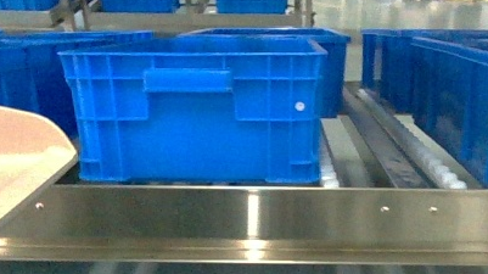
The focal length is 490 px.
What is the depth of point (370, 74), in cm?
125.9
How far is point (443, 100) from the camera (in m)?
0.847
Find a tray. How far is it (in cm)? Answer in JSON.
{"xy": [197, 107], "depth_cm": 56.4}
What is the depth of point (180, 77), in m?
0.536
